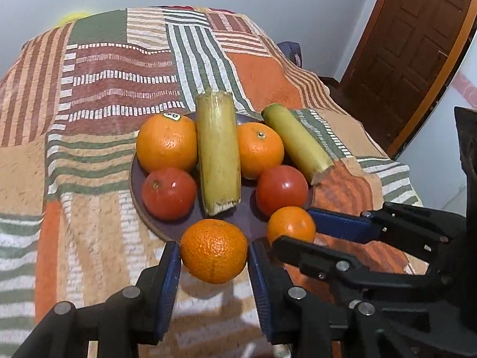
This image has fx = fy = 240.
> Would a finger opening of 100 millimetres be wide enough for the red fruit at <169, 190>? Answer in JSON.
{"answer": true}
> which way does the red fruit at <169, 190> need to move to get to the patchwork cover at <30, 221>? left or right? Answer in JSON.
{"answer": "left"}
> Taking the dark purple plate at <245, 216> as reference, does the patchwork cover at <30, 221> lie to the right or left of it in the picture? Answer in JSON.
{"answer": "left"}
